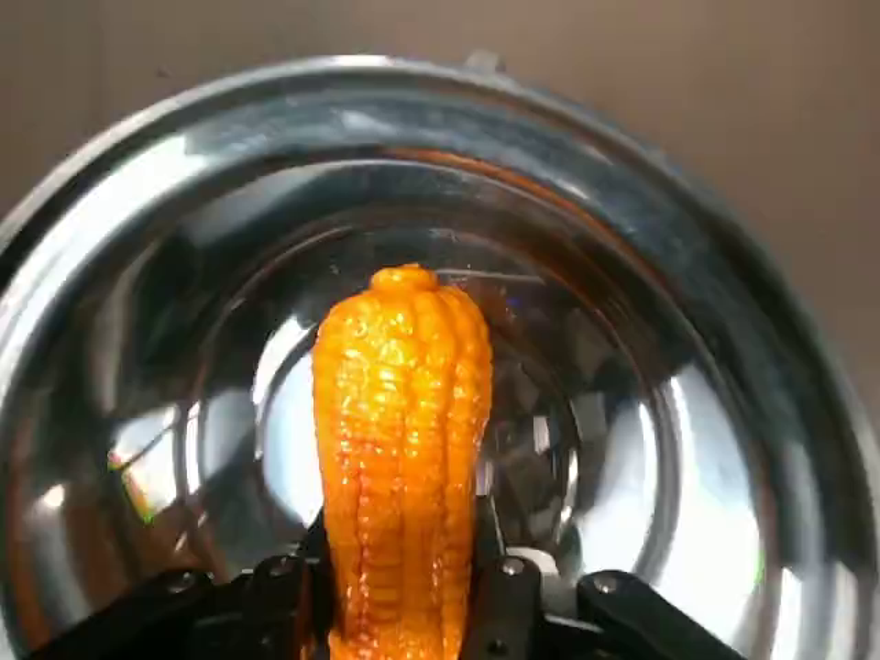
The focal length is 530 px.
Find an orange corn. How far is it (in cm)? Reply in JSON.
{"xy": [402, 349], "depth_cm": 11.7}
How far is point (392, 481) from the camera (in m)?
0.11
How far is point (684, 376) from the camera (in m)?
0.16
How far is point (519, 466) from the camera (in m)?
0.20
